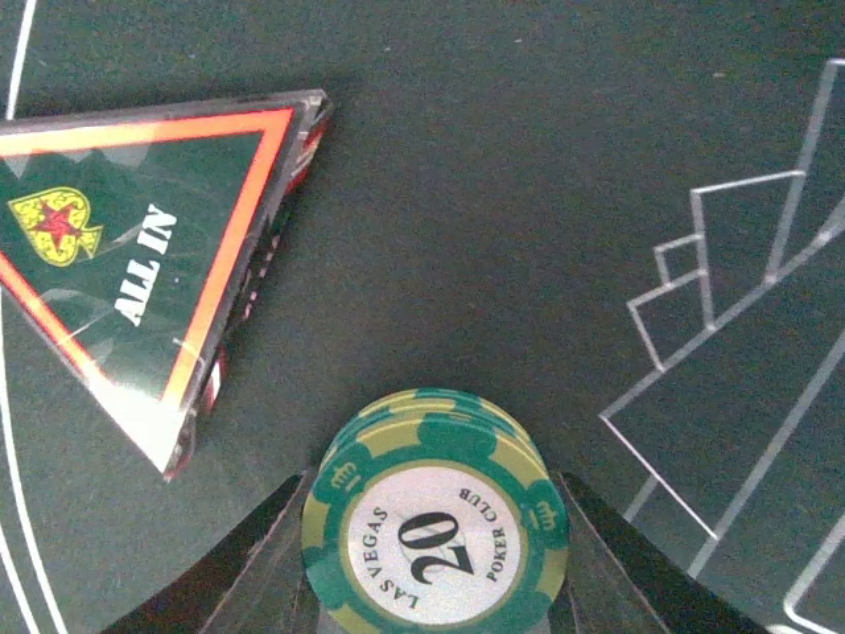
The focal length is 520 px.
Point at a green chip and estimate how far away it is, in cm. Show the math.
Location: (436, 525)
Endpoints: (302, 521), (567, 523)
Apparent span = √((567 − 302)² + (523 − 521)²) = 265 px
Physical span ≈ 3.7 cm
Depth = focal length × physical span ÷ apparent span = 520 × 3.7 ÷ 265 = 7.3 cm
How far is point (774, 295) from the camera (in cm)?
8.9
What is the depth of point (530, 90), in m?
0.083
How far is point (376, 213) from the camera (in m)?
0.087
